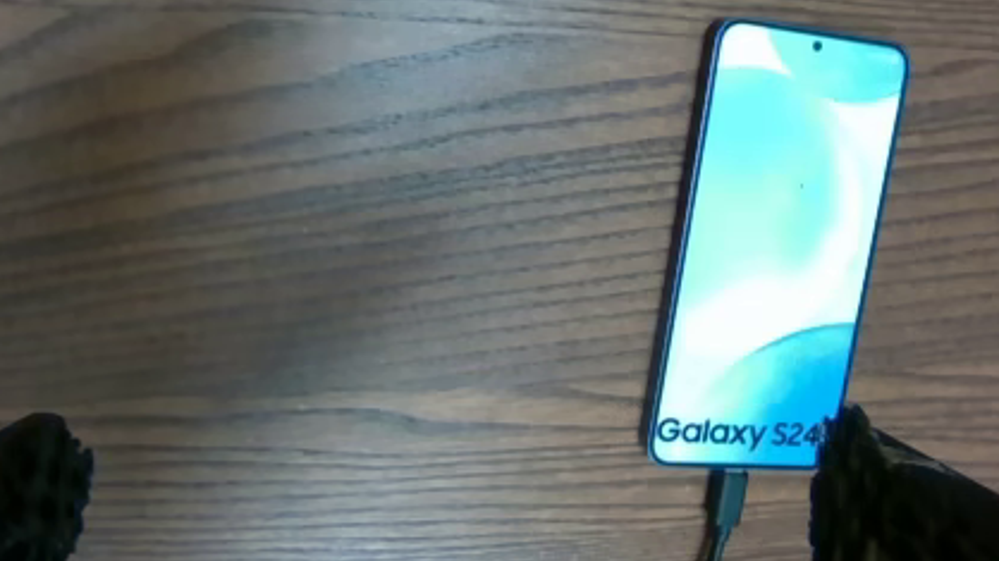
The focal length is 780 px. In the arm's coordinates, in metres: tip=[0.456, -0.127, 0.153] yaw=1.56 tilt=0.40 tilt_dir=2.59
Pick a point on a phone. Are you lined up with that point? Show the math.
Phone: at (799, 111)
Where the gripper would land: (350, 231)
Error right in the picture ≈ 0.152 m
Error up in the picture ≈ 0.041 m
Picture right, in the arm's axes = (cos(yaw), sin(yaw)) = (cos(1.56), sin(1.56)) = (0.011, 1.000)
Picture up, in the arm's axes = (-sin(yaw), cos(yaw)) = (-1.000, 0.011)
Move = error right · picture right + error up · picture up = 0.152 · (0.011, 1.000) + 0.041 · (-1.000, 0.011) = (-0.039, 0.152) m
Target = tip + move = (0.456, -0.127) + (-0.039, 0.152) = (0.417, 0.025) m
Length of the move = √((-0.039)² + 0.152²) = 0.157 m
Lined up (within 0.02 m)? 0.157 ≥ 0.02, so no
